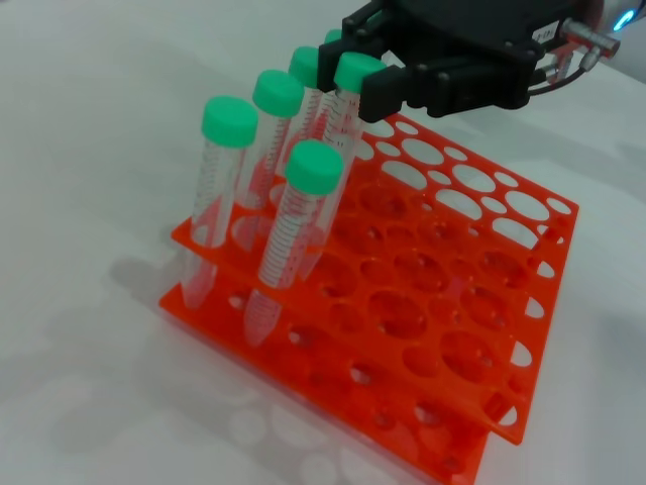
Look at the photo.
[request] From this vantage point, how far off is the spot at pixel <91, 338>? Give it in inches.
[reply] Roughly 10.8 in.
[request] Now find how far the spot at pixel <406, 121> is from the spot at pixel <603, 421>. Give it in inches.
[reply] Roughly 8.5 in.
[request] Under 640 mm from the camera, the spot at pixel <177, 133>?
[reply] Yes.
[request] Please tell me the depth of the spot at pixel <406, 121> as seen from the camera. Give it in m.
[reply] Roughly 0.410 m.
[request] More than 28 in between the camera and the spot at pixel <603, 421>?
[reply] No.
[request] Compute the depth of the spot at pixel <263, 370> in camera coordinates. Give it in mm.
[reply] Roughly 285 mm.
